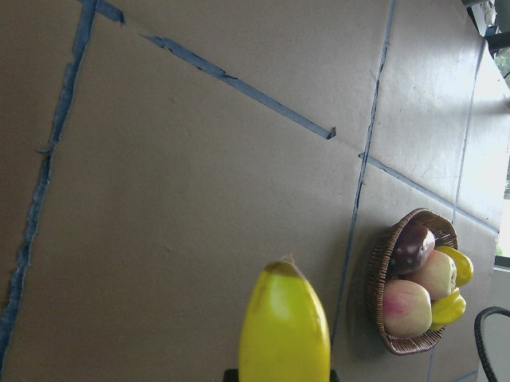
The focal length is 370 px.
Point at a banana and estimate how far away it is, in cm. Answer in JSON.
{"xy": [284, 346], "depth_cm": 13.1}
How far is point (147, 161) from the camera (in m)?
0.298
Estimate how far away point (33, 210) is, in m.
0.245
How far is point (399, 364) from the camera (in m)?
0.660
